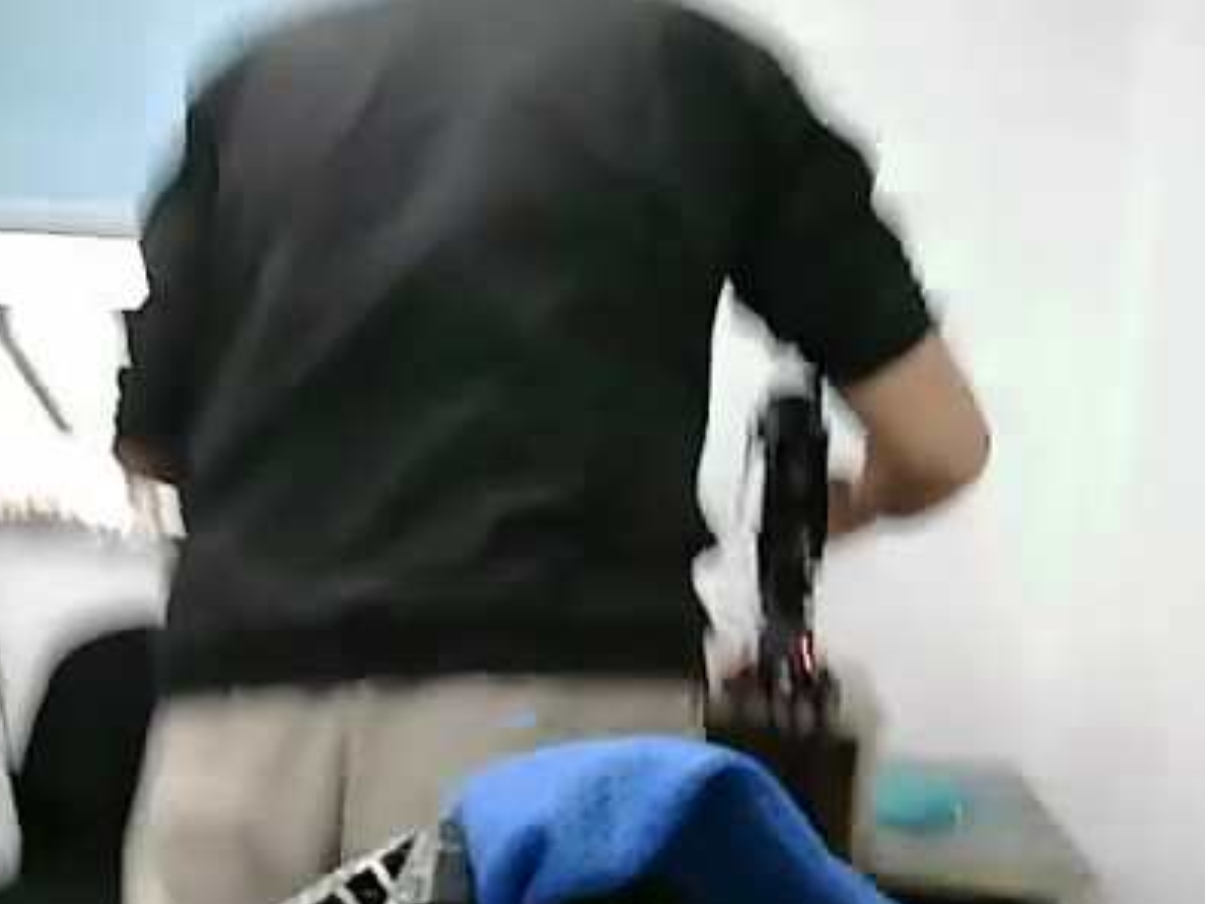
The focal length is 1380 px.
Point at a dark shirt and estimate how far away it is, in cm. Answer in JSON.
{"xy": [451, 226], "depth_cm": 74.3}
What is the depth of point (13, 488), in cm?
202.6
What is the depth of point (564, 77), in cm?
75.7
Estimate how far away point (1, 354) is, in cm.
202.9
